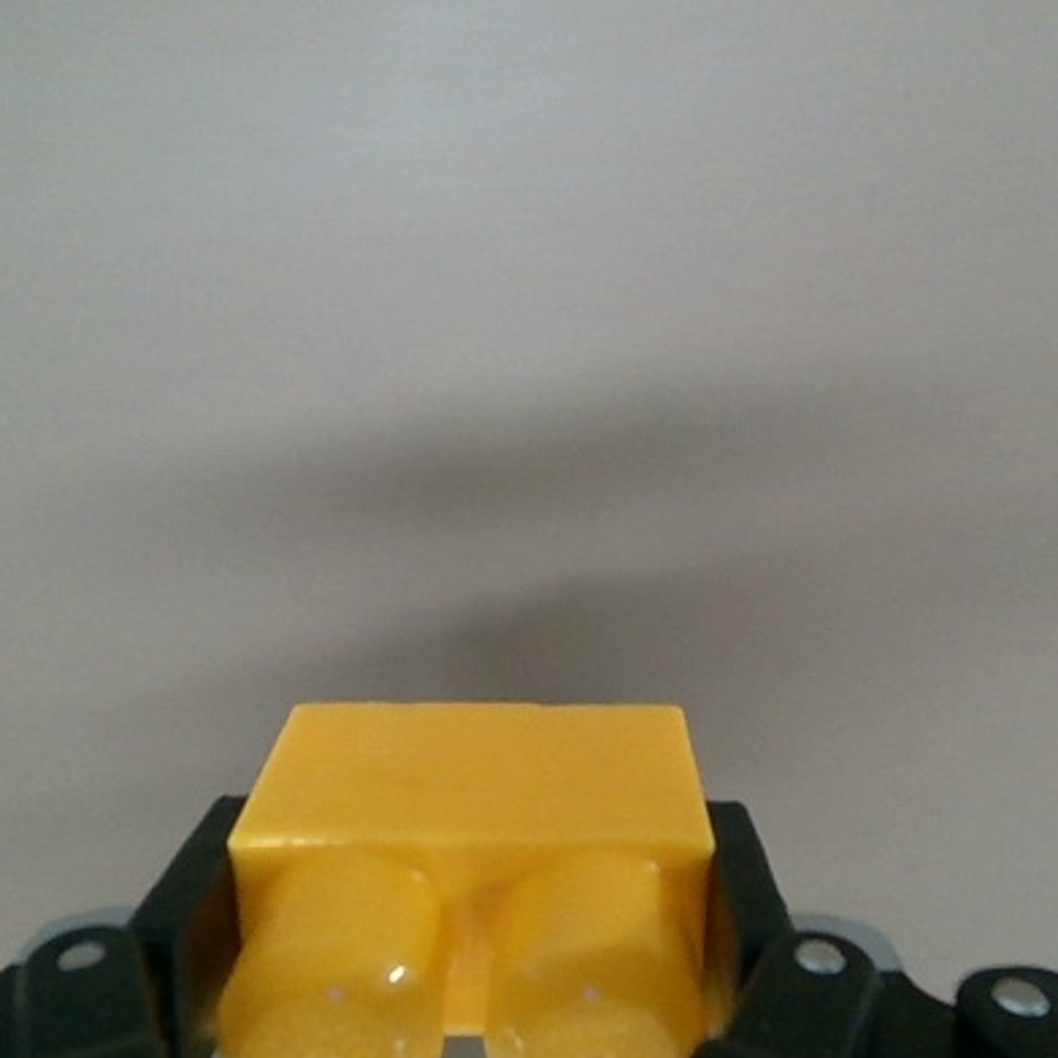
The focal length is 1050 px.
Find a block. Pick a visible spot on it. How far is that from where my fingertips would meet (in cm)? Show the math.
Where the fingertips would meet: pixel (481, 846), depth ≈ 16.4 cm
Block: pixel (458, 869), depth ≈ 13.1 cm
Ahead = object depth - fingertip depth = 13.1 - 16.4 = -3.3 cm
Right of the fingertips ≈ -0.1 cm
Down from the fingertips ≈ -1.0 cm
Distance = sqrt(ahead^2 + right^2 + down^2) = sqrt((-3.3)^2 + (-0.1)^2 + (-1.0)^2) = 3.4 cm
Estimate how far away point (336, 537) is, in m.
0.311
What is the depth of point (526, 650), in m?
0.320
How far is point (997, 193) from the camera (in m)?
0.301
